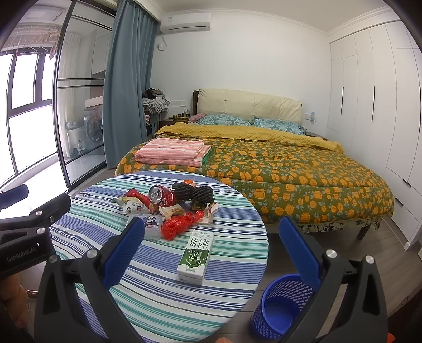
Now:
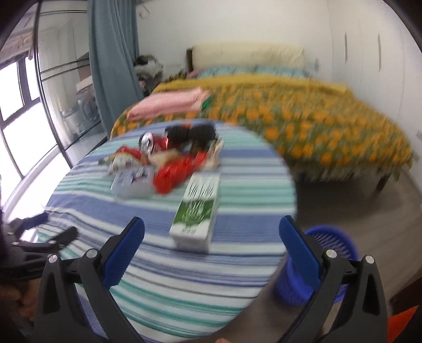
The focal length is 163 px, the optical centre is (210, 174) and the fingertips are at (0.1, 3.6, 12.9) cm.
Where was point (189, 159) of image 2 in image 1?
[190, 215]
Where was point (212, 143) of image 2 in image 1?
[209, 203]
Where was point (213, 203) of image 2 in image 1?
[208, 252]
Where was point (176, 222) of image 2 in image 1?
[182, 264]
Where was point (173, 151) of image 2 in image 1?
[177, 207]
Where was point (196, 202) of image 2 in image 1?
[196, 251]
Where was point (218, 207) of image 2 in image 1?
[210, 254]
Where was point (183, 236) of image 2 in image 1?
[186, 273]
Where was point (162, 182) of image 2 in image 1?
[168, 231]
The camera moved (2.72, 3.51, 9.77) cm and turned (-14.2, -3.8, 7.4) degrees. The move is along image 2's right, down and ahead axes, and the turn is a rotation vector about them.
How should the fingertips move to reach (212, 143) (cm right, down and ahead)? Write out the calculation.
In image 1: (209, 203)
Lens distortion: small
Without the rotation = (209, 203) rotated by (14.2, 3.8, -7.4) degrees = (221, 162)
Shift in y = 162 - 143 = 19 px
Pixels from centre = 162 - 174 = -12 px
Depth = (focal length × move down - pixels from centre × move ahead) / shift = (163 × 3.51 - (-12) × 9.77) / 19 = (572.13 - (-117.24)) / 19 = 689.37 / 19 = 36.3 cm
Right of the camera ≈ 0.5 cm
Down from the camera ≈ -7.1 cm
From the fingertips = (right, down, depth) - fingertips = (0.5, -7.1, 36.3) - (0.1, 3.6, 12.9) = (0.4, -10.7, 23.4) cm
Between the fingers? no
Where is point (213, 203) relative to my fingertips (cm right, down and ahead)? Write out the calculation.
In image 1: (208, 252)
Lens distortion: too large to triangulate
Depth by eye ≈ 22.0 cm
Right of the camera = (x - centre x) × depth / focal length = (213 - 210) × 22.0 / 163 = 0.4 cm
Down from the camera = (y - centre y) × depth / focal length = (203 - 174) × 22.0 / 163 = 3.9 cm
From the fingertips = (right, down, depth) - fingertips = (0.4, 3.9, 22.0) - (0.1, 3.6, 12.9) = (0.3, 0.3, 9.1) cm
Between the fingers? no
